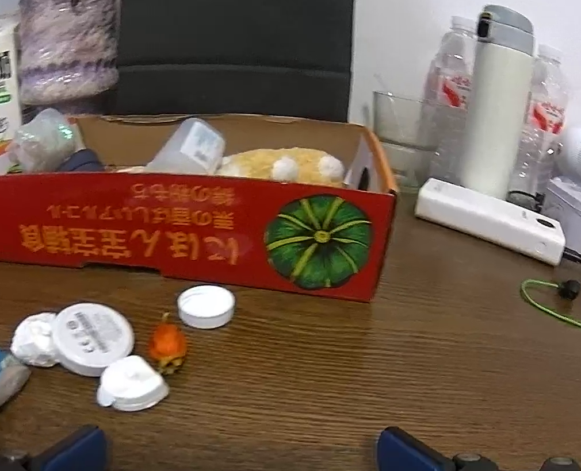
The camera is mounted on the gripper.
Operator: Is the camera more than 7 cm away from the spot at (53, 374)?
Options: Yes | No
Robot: Yes
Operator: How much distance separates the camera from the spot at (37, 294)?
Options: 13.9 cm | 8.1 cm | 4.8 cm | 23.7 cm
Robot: 23.7 cm
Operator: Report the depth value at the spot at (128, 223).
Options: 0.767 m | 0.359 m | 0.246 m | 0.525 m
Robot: 0.246 m
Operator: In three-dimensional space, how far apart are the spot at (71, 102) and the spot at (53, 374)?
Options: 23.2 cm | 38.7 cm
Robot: 38.7 cm
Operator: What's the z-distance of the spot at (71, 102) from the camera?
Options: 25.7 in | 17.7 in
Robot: 17.7 in
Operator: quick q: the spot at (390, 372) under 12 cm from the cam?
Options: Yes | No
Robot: No
